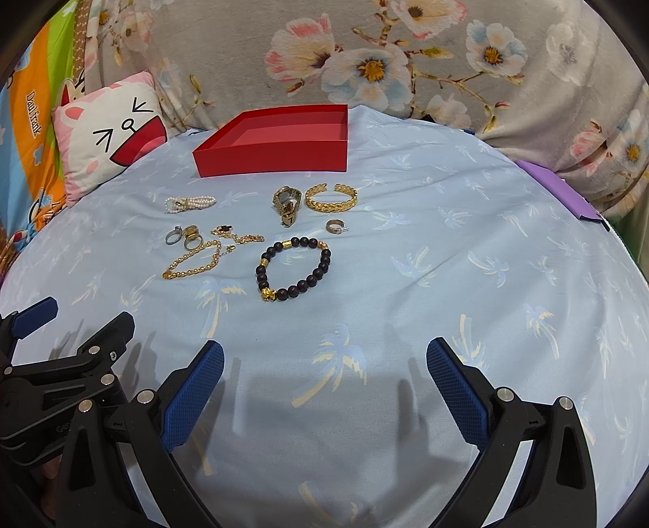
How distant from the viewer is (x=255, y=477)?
91mm

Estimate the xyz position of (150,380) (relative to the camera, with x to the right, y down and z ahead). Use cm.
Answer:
(-11.6, 7.1, 12.4)

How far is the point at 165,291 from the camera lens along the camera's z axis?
18.0cm

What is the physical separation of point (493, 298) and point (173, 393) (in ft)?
0.70

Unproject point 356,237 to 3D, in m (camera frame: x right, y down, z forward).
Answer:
(0.028, -0.032, 0.227)

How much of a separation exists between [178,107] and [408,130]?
66.2 centimetres

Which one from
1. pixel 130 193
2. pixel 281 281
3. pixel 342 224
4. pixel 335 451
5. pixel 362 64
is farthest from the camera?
pixel 362 64

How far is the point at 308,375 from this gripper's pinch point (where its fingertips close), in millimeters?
25

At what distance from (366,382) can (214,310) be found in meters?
0.12

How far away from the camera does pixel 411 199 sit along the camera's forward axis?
28.0 centimetres

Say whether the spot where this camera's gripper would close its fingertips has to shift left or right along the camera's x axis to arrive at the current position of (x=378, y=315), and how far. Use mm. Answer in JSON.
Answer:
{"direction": "right", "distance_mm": 34}

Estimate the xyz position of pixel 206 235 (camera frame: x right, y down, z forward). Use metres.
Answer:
(-0.123, -0.038, 0.235)

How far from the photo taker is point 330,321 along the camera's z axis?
0.16m

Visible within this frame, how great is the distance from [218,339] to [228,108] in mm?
680

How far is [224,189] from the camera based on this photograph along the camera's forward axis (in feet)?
1.02

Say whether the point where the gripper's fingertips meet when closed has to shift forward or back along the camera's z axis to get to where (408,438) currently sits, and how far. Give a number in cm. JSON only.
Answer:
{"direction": "back", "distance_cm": 2.3}

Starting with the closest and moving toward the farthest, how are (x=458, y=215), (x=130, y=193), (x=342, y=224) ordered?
(x=342, y=224), (x=458, y=215), (x=130, y=193)

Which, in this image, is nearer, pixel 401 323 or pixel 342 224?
pixel 401 323

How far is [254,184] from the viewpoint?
0.32 meters

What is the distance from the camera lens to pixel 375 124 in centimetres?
46.6

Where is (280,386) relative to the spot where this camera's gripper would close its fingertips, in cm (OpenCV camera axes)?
(-2.7, 2.7, 0.0)

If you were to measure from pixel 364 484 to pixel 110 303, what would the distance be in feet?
0.80

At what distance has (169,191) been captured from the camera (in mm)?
326

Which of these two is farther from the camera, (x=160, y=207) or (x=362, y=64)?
(x=362, y=64)

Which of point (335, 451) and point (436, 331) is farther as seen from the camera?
point (436, 331)

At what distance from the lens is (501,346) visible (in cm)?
14.0

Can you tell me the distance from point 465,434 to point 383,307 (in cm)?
11.0
